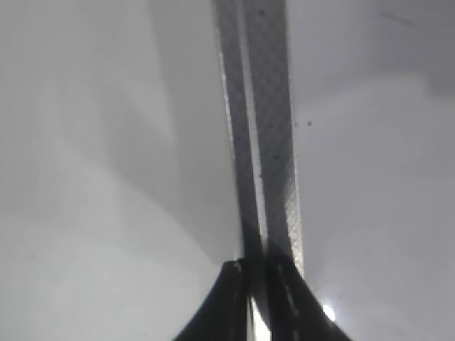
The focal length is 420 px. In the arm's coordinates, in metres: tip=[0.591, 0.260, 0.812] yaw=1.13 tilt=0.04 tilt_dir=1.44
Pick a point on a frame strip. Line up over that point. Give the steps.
Frame strip: pixel (273, 119)
Going straight down, the gripper lands at: (259, 285)
Gap right in the picture: about 0.003 m
Gap up in the picture: about 0.052 m
Picture right, in the arm's axes = (cos(yaw), sin(yaw)) = (cos(1.13), sin(1.13)) = (0.427, 0.904)
Picture up, in the arm's axes = (-sin(yaw), cos(yaw)) = (-0.904, 0.427)
Move = gap right * picture right + gap up * picture up = 0.003 * (0.427, 0.904) + 0.052 * (-0.904, 0.427) = (-0.046, 0.025) m
New position = tip + move = (0.591, 0.260) + (-0.046, 0.025) = (0.545, 0.285) m
Distance to move = sqrt((-0.046)^2 + 0.025^2) = 0.052 m
Lined up to begin with (within 0.02 m)? 0.052 >= 0.02, so no
